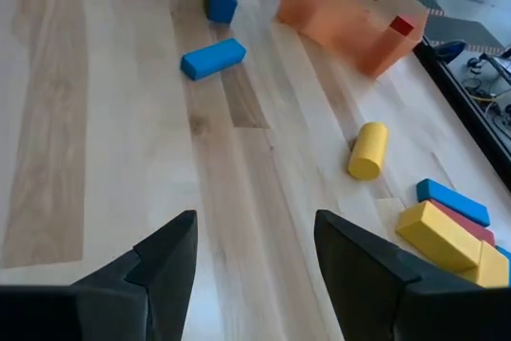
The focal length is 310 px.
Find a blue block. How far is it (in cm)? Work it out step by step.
Position in the image: (206, 61)
Opposite edges: (208, 47), (217, 70)
Apparent size = √((217 - 208)² + (70 - 47)²) = 25 px
Real size ≈ 2.7 cm
Distance from the camera = focal length × real size / apparent size = 310 × 2.7 / 25 = 33.5 cm
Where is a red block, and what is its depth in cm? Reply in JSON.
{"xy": [482, 233], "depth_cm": 30.7}
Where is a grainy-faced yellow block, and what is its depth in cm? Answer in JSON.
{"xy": [444, 242], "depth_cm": 26.8}
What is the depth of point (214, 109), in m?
0.304
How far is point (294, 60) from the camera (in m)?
0.390
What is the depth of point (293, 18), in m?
0.422
